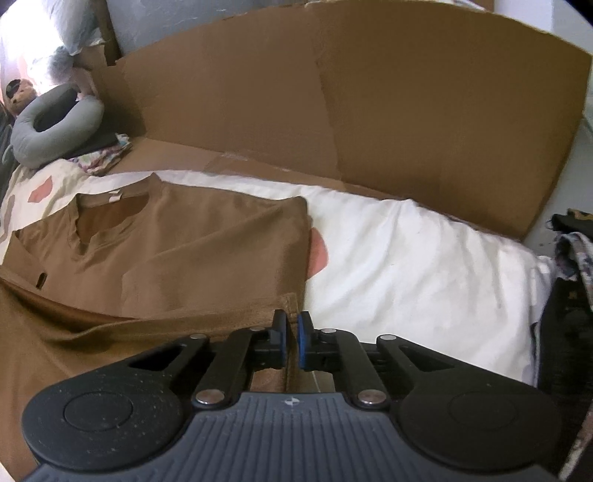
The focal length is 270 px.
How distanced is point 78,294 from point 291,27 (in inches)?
14.08

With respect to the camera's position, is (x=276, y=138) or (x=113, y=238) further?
(x=276, y=138)

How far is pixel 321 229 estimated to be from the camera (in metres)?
0.264

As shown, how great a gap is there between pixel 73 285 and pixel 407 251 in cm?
35.9

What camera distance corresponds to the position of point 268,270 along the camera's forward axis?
0.222 metres

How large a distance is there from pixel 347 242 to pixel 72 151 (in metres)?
0.607

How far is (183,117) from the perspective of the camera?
41.9cm

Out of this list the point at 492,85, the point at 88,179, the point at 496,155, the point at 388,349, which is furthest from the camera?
the point at 88,179

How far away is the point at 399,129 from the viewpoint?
22.6 centimetres

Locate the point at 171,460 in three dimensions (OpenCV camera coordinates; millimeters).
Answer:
(-22, 38, 36)

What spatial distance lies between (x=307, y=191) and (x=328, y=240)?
7.4 cm

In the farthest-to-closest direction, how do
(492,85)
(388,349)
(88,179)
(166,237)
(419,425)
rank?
(88,179)
(166,237)
(492,85)
(388,349)
(419,425)

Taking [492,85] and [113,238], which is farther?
[113,238]

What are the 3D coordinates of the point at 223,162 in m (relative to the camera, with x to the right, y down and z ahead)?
(-0.108, -0.140, 0.399)

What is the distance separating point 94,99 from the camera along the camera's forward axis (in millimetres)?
441

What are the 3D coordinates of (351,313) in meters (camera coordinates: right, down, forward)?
(0.045, 0.047, 0.209)

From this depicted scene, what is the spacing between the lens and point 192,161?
0.419 m

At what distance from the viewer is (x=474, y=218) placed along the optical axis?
0.796 ft

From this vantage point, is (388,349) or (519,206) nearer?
(388,349)

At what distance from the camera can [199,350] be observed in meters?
0.076

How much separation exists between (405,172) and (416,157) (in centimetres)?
2.5

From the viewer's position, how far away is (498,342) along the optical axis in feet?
0.541

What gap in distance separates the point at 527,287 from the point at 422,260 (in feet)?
0.369
